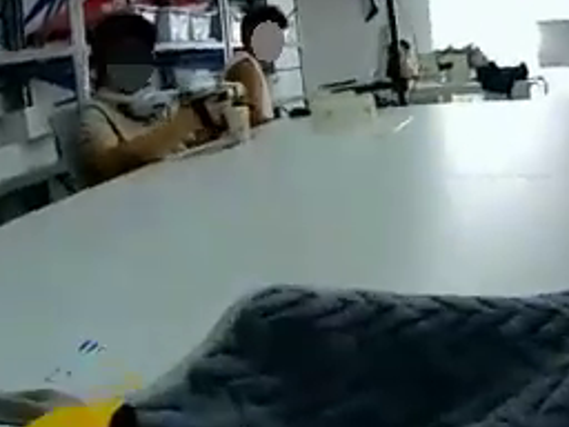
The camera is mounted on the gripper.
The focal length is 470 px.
Query: How far from the camera would you say the surface at (341, 214) is?
Result: Roughly 56.9 centimeters.
Query: Is the surface at (221, 23) or the surface at (350, 65) the nearer one?
Result: The surface at (221, 23).
Query: dist the surface at (221, 23) to the surface at (341, 214)?
Result: Roughly 345.2 centimeters.
Query: Check which of the surface at (554, 332) and the surface at (550, 152) is farther from the camera.
Result: The surface at (550, 152).
Query: Can you tell how far the surface at (352, 34) is from the camera?
Result: Roughly 499.2 centimeters.
Query: Tell me the distance between the surface at (554, 332) and the surface at (314, 330).
Result: Roughly 10.1 centimeters.
Query: How far away from the viewer does the surface at (314, 330) sit?
Result: Roughly 19.3 centimeters.
